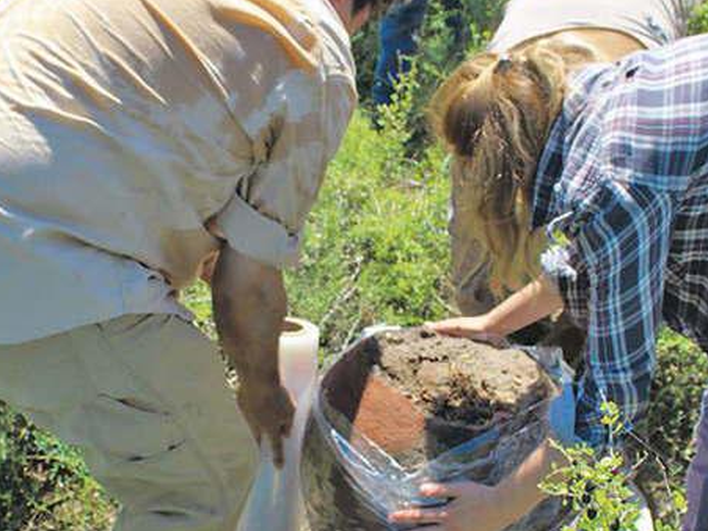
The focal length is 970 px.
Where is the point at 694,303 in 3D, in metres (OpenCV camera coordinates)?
(0.66, 0.07, 1.89)

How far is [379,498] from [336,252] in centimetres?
157

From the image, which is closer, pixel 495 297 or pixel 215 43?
pixel 215 43

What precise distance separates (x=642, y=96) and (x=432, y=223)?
1.94 metres

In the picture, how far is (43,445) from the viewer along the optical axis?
106 inches

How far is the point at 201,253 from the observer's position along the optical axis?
1886 millimetres

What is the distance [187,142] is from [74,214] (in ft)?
0.75

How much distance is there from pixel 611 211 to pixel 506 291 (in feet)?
4.31

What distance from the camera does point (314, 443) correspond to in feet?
6.98

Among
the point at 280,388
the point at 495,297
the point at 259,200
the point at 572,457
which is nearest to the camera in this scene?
the point at 572,457

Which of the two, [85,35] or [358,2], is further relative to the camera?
[358,2]

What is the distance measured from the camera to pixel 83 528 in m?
2.65

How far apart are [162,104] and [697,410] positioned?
2.02 metres

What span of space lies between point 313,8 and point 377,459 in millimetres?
905

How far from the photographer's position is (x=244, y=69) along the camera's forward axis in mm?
1669

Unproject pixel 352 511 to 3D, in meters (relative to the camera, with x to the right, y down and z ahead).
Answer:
(0.00, 0.52, 2.05)

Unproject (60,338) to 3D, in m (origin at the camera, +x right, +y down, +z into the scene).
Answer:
(-0.54, 0.13, 1.77)

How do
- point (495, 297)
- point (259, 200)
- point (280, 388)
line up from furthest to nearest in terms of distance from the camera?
point (495, 297)
point (280, 388)
point (259, 200)

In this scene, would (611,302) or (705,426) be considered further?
(705,426)

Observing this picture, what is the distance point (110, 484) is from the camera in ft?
6.32

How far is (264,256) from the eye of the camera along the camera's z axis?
1.82m

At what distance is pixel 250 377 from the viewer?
2034 mm

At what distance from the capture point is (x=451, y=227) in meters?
2.70
